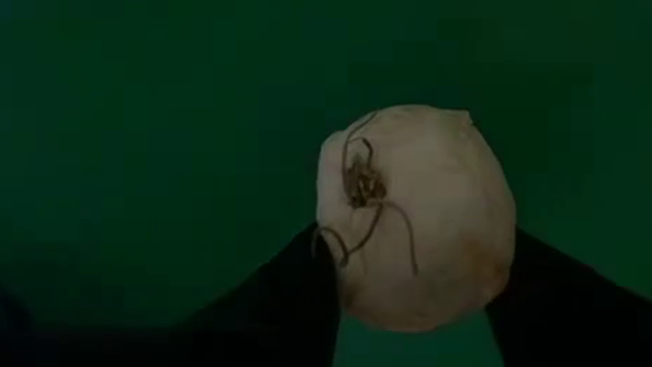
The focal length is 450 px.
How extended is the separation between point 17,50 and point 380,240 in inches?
6.50

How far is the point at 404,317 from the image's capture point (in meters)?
0.083

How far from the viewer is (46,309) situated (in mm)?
196

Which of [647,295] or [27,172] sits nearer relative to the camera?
[647,295]

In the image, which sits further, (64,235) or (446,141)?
(64,235)

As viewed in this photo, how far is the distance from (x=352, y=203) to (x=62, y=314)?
0.164m

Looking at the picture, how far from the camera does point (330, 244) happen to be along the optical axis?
0.285ft

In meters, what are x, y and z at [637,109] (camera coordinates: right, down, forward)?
(0.108, -0.025, 0.145)

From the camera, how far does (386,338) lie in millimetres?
177

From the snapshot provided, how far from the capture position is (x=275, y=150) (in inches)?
6.61

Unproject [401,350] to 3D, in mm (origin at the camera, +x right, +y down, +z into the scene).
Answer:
(30, 65, 177)

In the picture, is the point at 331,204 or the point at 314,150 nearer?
the point at 331,204

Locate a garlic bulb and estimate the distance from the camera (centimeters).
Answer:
(415, 216), 8.0 centimeters

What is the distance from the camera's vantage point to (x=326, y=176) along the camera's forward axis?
0.301 feet

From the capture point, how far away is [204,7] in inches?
6.34

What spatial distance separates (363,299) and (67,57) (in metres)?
0.150

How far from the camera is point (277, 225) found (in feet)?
0.570

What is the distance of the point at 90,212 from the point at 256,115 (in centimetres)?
7.7
